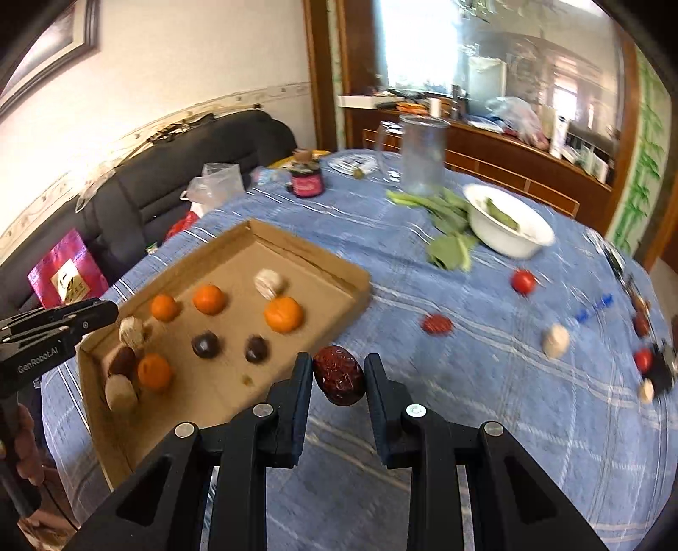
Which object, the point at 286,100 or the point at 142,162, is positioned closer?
the point at 142,162

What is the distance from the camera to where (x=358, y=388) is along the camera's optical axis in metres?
0.108

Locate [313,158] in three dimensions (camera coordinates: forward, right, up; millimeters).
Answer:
(408, -38, 232)

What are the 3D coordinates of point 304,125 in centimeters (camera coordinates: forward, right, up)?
(140.5, -19.2, 106.0)

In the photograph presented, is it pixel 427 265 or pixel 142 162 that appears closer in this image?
pixel 427 265

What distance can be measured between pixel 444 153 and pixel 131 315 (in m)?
0.510

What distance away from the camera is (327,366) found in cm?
11.4

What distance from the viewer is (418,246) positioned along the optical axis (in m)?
0.319

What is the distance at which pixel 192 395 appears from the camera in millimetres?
197

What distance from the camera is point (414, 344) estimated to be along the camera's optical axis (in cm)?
22.7

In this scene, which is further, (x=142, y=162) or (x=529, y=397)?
(x=142, y=162)

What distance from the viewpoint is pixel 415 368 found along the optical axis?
0.692 ft

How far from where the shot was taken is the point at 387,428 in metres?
0.072

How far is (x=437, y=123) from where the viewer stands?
12.65 inches

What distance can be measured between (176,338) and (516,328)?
367 mm

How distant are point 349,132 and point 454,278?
3.918 feet

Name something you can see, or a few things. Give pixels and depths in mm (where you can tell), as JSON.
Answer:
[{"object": "white bowl", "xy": [508, 237], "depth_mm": 273}, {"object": "clear jug", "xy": [423, 154]}, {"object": "redder date", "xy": [339, 374], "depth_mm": 109}, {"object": "dark jar", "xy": [305, 180], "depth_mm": 427}, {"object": "small tomato", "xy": [523, 281], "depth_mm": 251}]

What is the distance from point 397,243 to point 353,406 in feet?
0.684
